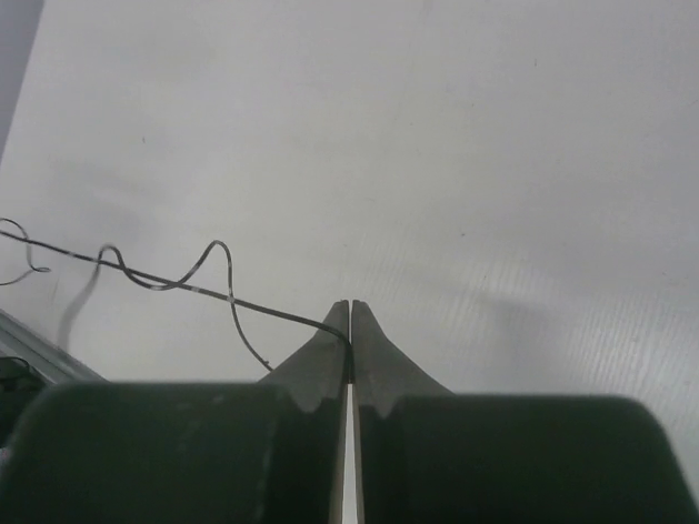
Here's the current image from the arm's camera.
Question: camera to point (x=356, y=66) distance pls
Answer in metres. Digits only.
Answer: 0.404

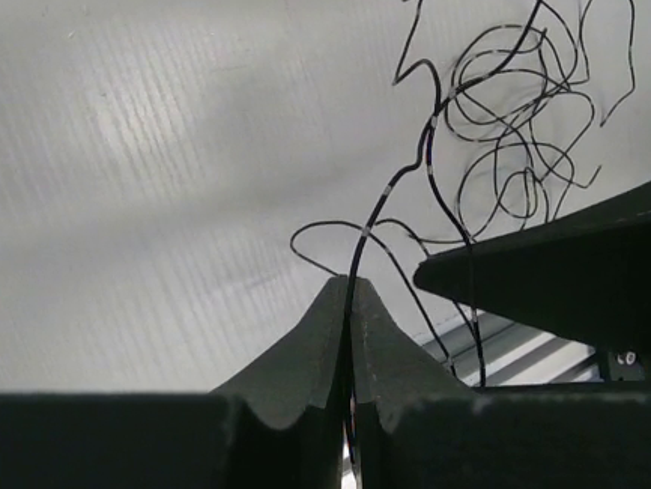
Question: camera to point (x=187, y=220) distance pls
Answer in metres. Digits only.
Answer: 0.278

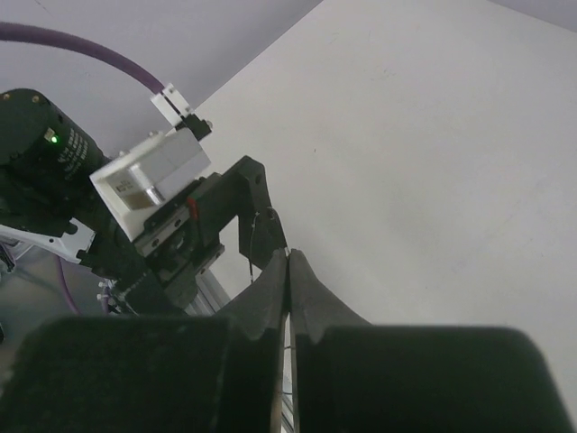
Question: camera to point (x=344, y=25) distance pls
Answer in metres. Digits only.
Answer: 0.749

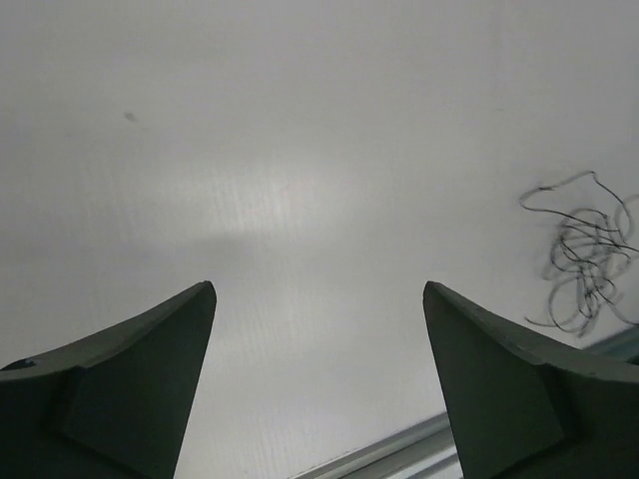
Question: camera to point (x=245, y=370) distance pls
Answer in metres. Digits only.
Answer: 0.269

